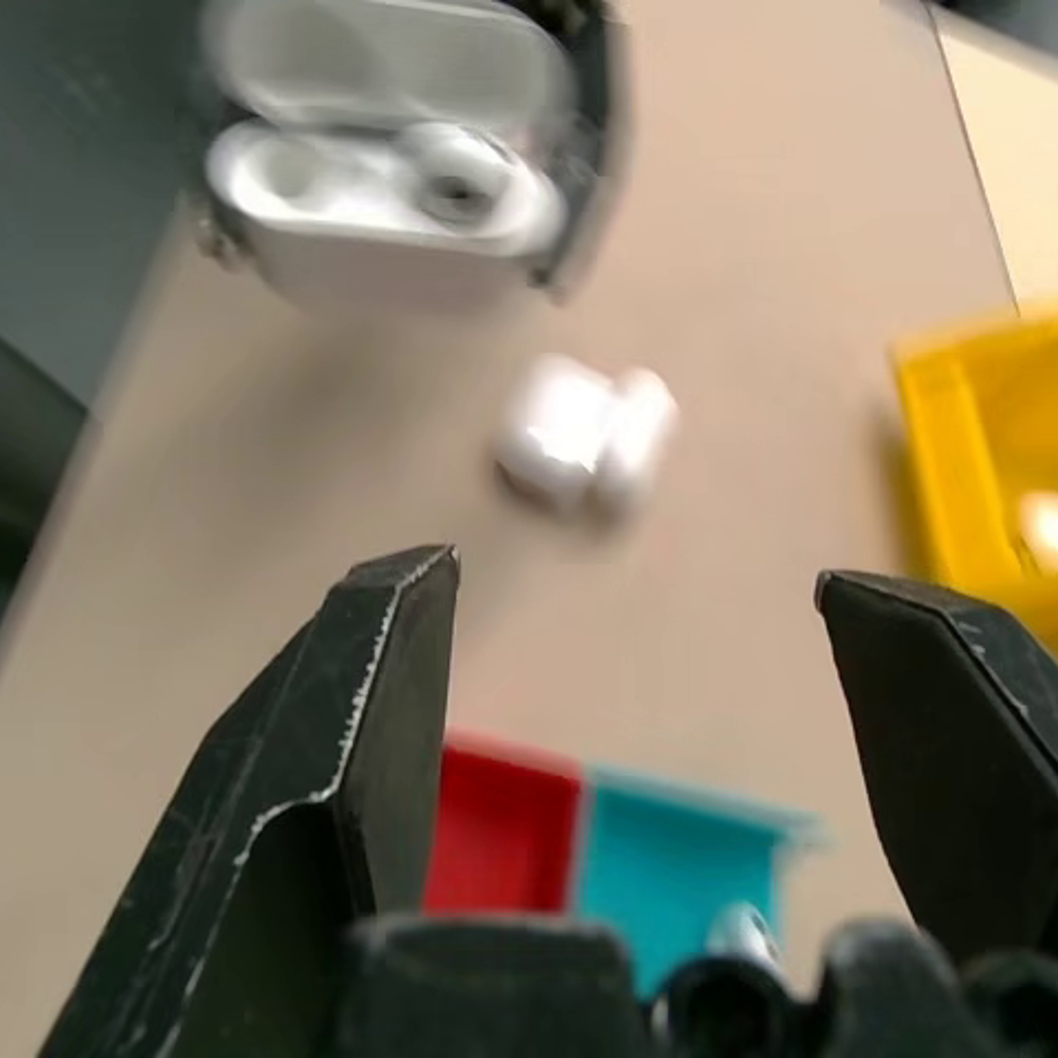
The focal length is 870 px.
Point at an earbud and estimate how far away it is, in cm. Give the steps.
Pixel: (461, 170)
Opposite edges: (396, 139), (497, 199)
Apparent span = √((497 − 396)² + (199 − 139)²) = 117 px
Actual span ≈ 1.8 cm
Distance from the camera = focal length × actual span ÷ apparent span = 870 × 1.8 ÷ 117 = 13.4 cm
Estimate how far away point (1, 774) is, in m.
0.207
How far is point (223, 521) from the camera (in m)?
0.254
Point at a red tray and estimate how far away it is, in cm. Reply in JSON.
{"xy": [505, 821], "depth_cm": 23.3}
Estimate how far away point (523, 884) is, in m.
0.229
